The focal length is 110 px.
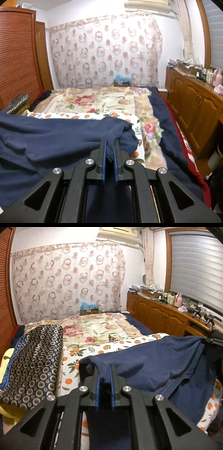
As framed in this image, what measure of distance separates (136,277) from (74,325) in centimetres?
189.8

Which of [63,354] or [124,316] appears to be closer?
[63,354]

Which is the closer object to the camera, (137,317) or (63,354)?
(63,354)

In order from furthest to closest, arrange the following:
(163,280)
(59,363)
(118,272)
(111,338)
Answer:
1. (118,272)
2. (163,280)
3. (111,338)
4. (59,363)

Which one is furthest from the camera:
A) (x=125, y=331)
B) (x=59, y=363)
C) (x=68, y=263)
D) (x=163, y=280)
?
(x=163, y=280)

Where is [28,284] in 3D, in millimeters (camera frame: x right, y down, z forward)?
(-1481, -999, 1281)

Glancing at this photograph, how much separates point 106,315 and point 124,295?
3.515 feet

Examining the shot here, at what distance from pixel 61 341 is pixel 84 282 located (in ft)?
6.106

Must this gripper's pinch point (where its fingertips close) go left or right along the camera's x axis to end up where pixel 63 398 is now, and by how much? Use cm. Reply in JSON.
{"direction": "left", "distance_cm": 2.8}

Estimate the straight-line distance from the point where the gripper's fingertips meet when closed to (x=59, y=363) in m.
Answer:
0.173

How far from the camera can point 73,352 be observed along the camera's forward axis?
372mm

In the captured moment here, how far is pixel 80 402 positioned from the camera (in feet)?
0.198

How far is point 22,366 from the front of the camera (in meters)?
0.191

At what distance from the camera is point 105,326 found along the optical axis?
1.197 meters

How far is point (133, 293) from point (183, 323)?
4.314 feet

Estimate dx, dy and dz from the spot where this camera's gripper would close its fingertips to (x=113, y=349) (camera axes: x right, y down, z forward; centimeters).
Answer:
(1.7, 0.5, 27.5)

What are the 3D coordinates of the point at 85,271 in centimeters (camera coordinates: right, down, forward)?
(-47.2, -127.0, 166.4)

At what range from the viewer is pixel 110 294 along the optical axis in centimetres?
206.8

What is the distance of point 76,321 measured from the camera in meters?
1.268

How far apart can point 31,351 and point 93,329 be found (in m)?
0.899

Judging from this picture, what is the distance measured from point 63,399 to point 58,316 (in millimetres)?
2113

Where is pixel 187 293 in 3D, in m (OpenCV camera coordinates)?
(1.327, -0.792, 1.361)

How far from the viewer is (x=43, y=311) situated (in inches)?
65.94

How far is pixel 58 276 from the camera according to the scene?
1491 mm

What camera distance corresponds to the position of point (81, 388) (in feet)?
0.241

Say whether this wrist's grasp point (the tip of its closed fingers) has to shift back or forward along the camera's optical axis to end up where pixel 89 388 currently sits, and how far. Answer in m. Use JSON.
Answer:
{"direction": "back", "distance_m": 0.052}
